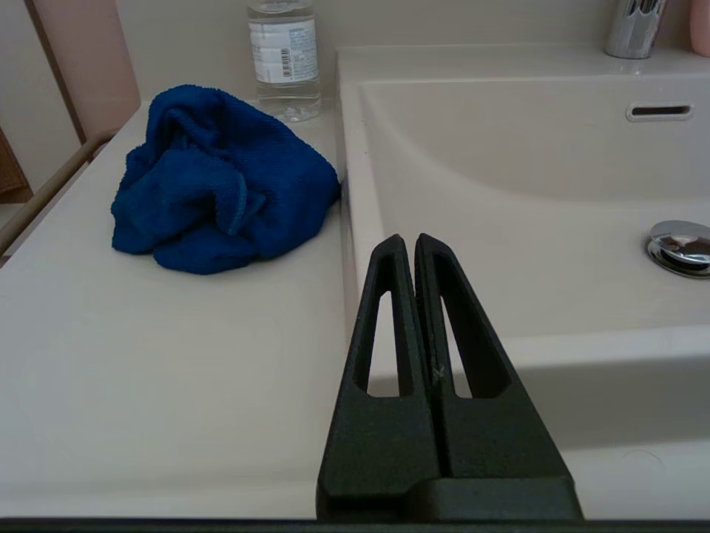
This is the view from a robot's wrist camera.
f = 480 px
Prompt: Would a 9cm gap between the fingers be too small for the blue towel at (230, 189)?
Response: yes

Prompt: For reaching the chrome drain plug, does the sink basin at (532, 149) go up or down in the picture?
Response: down

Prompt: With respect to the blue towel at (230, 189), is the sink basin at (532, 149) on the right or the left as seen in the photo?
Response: right

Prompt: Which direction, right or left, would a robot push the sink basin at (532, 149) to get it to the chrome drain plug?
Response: right

